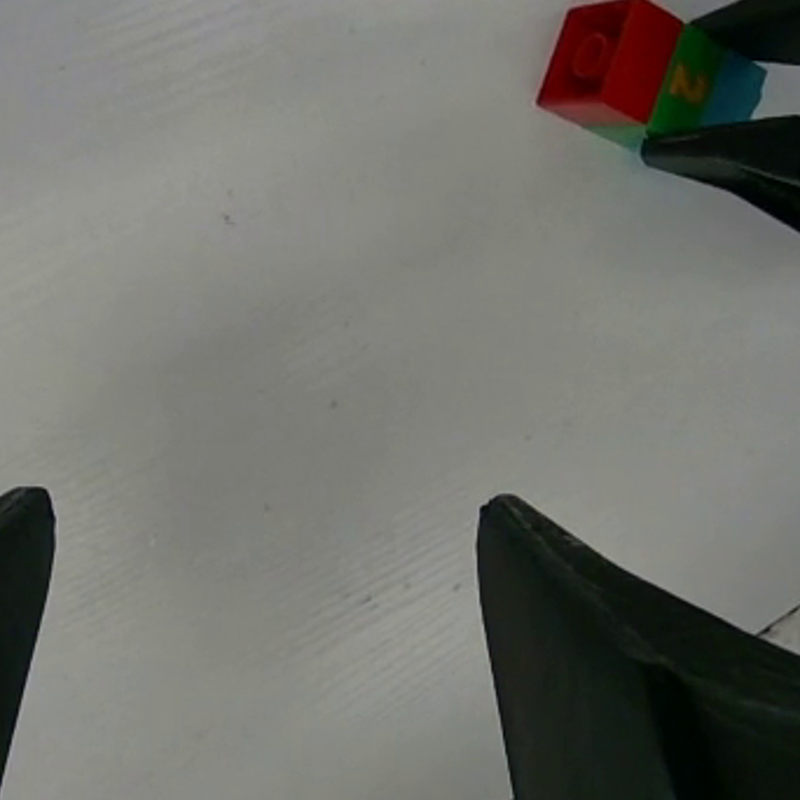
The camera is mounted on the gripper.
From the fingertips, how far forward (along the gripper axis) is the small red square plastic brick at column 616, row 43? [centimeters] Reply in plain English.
The gripper's remaining advance to be level with the small red square plastic brick at column 616, row 43 is 16.8 centimeters.
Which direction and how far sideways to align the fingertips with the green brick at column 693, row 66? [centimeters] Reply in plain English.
To line the gripper up with the green brick at column 693, row 66, it needs to move 12.5 centimeters right.
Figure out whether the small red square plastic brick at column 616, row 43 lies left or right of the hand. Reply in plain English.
Horizontally, the small red square plastic brick at column 616, row 43 is offset from the gripper to the right.
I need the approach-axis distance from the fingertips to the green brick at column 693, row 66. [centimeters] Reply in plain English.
Moving straight along its axis, the tool tip reaches the level of the green brick at column 693, row 66 after 17.0 centimeters.
